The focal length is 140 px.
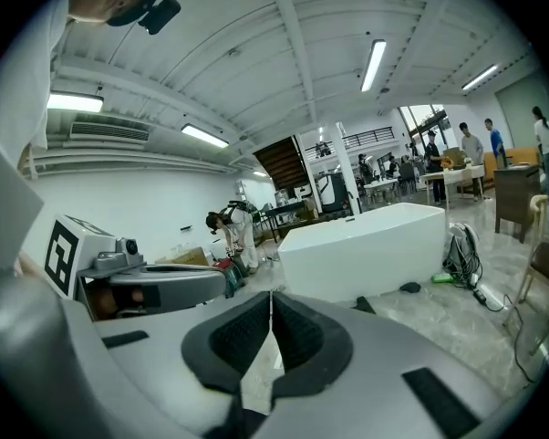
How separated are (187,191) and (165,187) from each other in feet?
1.988

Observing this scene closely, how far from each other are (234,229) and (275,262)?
92.6cm

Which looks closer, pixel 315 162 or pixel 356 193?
pixel 356 193

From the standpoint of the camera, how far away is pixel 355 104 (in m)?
2.638

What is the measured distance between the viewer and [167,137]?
6.846 feet

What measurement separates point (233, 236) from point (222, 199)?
100.62 inches

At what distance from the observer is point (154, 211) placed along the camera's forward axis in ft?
7.652

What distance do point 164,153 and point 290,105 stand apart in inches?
120.95

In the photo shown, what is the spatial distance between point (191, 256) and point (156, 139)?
2.380 m

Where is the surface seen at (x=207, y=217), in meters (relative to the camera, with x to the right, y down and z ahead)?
(-0.983, -0.028, 1.899)

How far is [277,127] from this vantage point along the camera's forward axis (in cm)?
328.6

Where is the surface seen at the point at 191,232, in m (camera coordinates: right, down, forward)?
(-2.005, 0.308, 3.036)

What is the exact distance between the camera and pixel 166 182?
2.689m

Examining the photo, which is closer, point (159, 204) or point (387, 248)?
point (387, 248)

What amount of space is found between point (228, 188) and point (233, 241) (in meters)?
3.100

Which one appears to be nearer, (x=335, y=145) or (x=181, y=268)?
(x=181, y=268)

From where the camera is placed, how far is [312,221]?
330.9 centimetres

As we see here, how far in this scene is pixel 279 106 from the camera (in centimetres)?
244.0

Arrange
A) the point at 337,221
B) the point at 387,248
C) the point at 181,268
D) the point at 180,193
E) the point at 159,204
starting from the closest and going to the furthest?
the point at 181,268 < the point at 387,248 < the point at 337,221 < the point at 159,204 < the point at 180,193

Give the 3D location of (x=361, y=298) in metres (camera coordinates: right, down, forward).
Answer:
(0.731, 0.658, 0.950)

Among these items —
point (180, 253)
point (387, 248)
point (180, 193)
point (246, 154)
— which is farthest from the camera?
point (246, 154)

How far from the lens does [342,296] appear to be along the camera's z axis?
3.417ft

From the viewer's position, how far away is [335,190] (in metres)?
3.609
